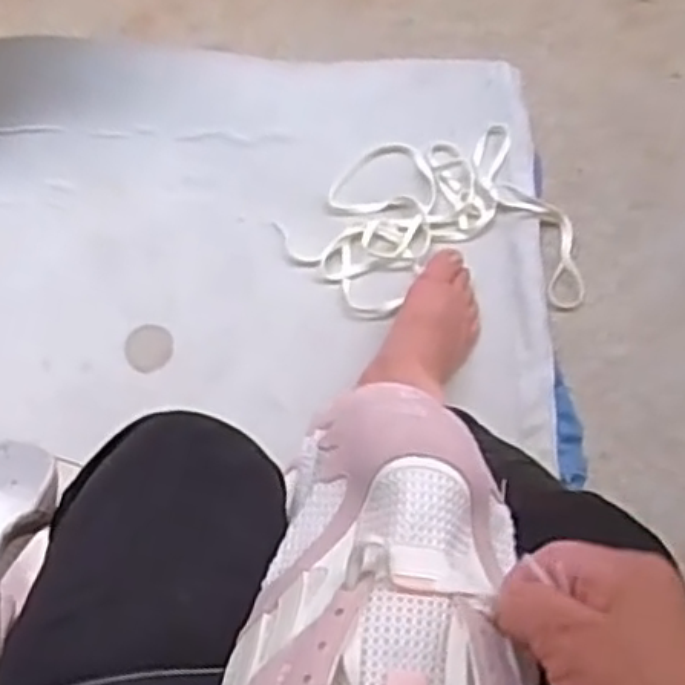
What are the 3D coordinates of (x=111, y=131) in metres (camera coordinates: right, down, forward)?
(-0.242, -0.218, 0.977)

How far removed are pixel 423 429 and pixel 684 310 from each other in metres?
0.578

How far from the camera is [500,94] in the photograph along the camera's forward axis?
3.285 ft

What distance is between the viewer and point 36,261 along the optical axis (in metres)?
0.917

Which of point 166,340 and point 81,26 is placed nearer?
point 166,340

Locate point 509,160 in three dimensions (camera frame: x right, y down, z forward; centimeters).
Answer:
(16.7, -18.1, 97.3)

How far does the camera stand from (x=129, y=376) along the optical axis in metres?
0.880

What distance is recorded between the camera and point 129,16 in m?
1.058

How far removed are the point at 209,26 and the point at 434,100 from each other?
272mm

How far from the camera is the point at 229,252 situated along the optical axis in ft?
3.019

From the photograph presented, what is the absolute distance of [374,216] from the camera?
93.2cm

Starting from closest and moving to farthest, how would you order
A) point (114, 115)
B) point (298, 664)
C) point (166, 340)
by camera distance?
1. point (298, 664)
2. point (166, 340)
3. point (114, 115)

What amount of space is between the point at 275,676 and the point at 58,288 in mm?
636

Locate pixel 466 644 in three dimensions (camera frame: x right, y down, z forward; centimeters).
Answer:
(4.9, 12.0, 35.8)

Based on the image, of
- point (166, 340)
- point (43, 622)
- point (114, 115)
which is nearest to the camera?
point (43, 622)

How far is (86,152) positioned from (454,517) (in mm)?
696

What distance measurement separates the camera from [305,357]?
0.873 m

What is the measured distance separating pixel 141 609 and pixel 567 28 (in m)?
0.844

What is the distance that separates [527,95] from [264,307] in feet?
1.190

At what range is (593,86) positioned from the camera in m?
1.003

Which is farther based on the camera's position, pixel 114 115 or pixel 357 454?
pixel 114 115

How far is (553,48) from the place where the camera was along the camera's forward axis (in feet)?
3.353

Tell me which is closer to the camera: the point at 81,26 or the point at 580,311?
the point at 580,311
